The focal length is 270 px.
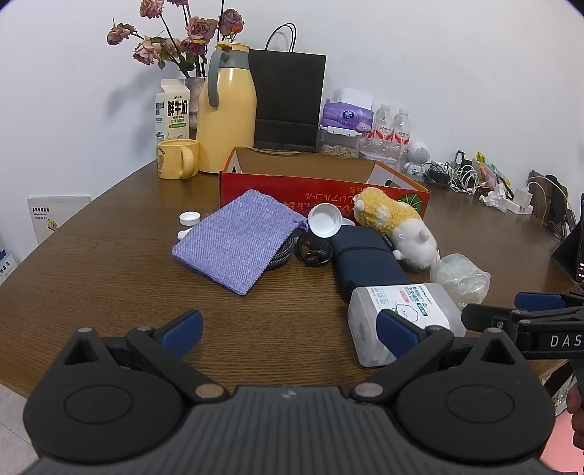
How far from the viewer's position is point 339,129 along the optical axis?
2.193ft

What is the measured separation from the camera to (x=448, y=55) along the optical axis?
663 millimetres

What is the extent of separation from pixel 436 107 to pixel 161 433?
1037 millimetres

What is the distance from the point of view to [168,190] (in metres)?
0.479

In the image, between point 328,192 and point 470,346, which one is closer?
point 470,346

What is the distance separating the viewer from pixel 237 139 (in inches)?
22.54

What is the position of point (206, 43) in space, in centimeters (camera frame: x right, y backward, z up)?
(-20.4, -50.6, 48.6)

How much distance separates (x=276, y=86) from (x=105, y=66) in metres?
0.624

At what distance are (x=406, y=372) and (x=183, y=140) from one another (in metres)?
0.652

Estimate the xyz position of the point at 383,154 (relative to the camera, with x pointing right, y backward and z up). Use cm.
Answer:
(29.7, -79.4, 28.5)

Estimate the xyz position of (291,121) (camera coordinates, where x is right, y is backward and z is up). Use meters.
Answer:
(0.005, -0.682, 0.329)

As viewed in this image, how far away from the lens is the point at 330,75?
2.342ft

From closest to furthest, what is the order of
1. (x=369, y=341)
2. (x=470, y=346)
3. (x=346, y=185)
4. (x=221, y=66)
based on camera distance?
(x=470, y=346) → (x=369, y=341) → (x=346, y=185) → (x=221, y=66)

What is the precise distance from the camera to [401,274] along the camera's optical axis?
0.259 m

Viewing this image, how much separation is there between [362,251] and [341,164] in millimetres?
351

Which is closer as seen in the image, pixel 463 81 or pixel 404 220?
pixel 404 220

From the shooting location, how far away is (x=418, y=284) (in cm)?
21.4

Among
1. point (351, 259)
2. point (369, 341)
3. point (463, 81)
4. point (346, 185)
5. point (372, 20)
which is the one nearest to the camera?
point (369, 341)

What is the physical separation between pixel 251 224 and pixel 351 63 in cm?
70.5

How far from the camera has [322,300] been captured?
254mm

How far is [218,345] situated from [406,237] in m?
0.240

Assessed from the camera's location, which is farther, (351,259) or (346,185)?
(346,185)

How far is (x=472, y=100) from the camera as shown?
0.741 m
